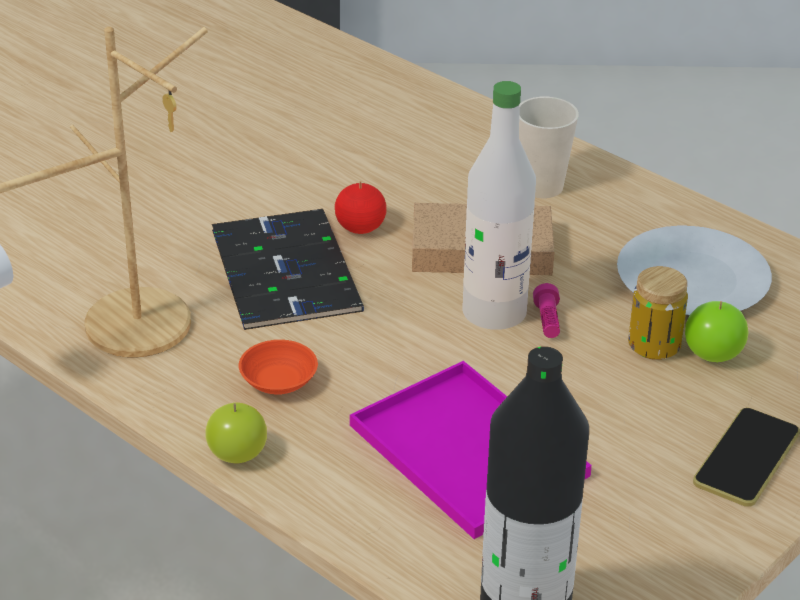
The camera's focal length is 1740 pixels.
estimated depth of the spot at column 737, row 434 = 1.87 m
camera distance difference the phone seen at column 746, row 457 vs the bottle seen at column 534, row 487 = 0.32 m
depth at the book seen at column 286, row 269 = 2.10 m
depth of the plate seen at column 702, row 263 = 2.13 m
